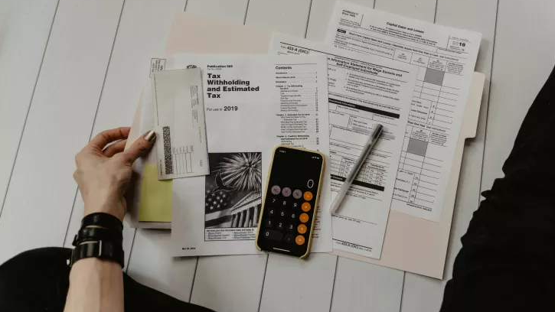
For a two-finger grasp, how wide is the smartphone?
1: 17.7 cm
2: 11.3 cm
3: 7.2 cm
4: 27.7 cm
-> 3
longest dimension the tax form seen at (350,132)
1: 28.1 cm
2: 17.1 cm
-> 1
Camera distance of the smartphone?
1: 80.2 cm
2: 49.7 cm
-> 1
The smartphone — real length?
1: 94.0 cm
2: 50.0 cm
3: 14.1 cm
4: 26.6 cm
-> 3
